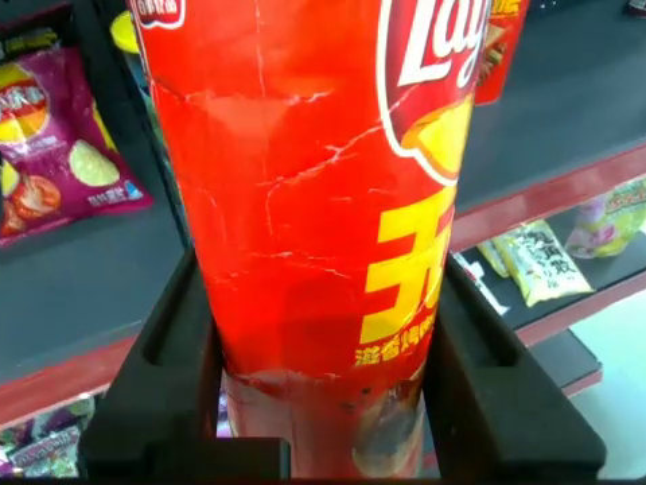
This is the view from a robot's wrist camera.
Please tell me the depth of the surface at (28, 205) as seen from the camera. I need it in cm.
39.7 cm
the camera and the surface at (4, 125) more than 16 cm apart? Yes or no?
Yes
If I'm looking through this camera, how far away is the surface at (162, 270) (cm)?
38.3 cm
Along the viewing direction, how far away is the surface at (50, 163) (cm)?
39.2 cm
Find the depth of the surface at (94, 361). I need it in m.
0.328 m
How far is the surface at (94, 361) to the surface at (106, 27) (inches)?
13.7 in
